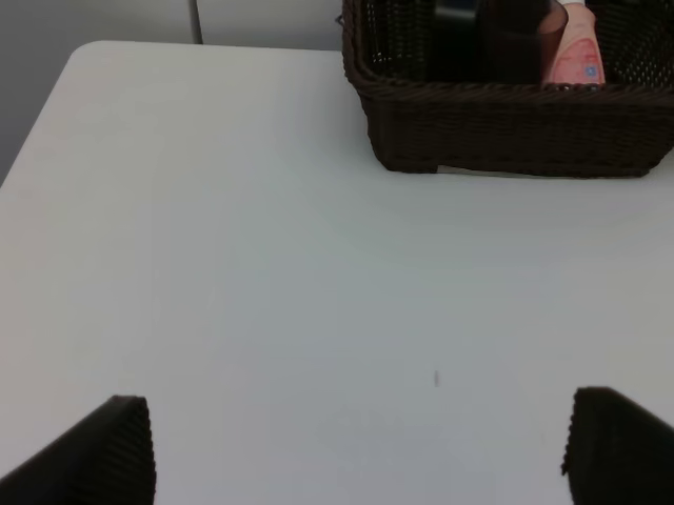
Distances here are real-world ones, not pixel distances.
[INFO] straight-line distance point [308, 210] to point [537, 382]: 21.5 cm
[INFO] straight-line distance point [595, 178] to point [32, 334]: 45.0 cm
[INFO] straight-line distance point [468, 236] to point [530, 106]: 10.5 cm
[INFO] range to point [70, 21]: 66.0 cm
[INFO] point [468, 236] distance to camera: 49.8 cm
[INFO] which farther point [308, 210] or point [32, 334]: Point [308, 210]
